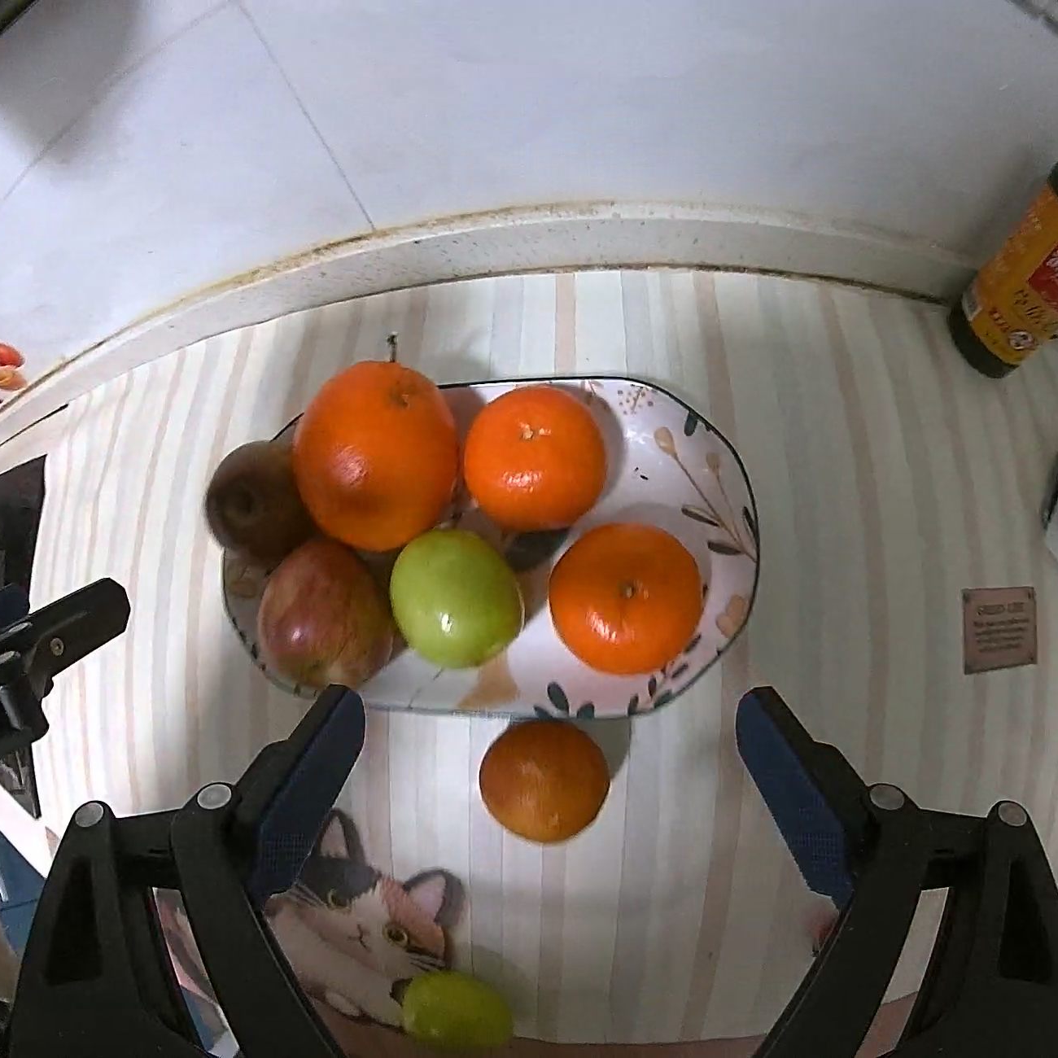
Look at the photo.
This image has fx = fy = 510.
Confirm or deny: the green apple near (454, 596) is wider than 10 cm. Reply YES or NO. NO
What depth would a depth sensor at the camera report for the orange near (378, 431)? 19.0 cm
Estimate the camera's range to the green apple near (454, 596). 19.2 cm
